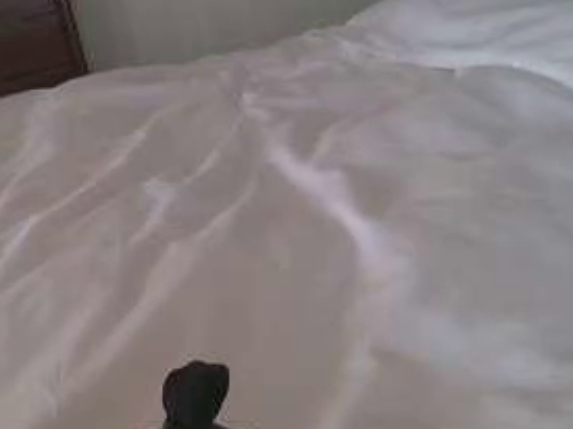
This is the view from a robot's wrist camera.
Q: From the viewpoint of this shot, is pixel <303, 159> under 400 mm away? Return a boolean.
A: False
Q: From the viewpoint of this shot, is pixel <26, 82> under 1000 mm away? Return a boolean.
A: False
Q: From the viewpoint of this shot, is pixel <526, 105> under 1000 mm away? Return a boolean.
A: True
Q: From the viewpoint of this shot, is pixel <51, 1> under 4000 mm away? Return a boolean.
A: True
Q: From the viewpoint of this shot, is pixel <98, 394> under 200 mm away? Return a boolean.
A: False
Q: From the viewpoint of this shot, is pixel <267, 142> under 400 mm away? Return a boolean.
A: False
